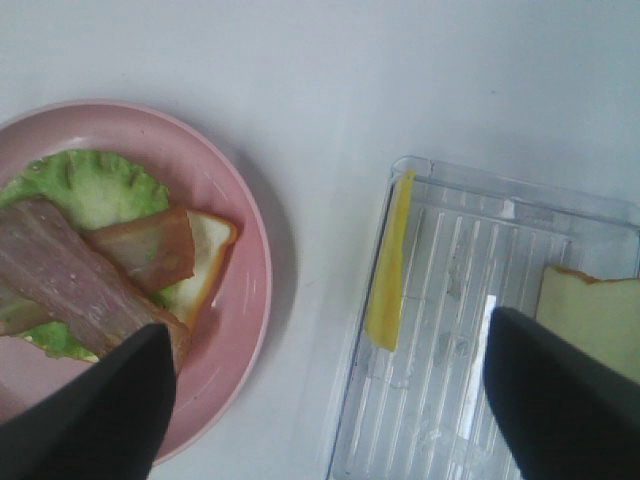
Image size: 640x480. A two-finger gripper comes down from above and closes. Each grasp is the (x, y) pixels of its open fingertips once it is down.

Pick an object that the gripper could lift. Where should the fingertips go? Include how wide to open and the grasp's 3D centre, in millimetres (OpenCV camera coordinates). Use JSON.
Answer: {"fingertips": [[353, 251], [419, 260]], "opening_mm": 34, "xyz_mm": [34, 17, 253]}

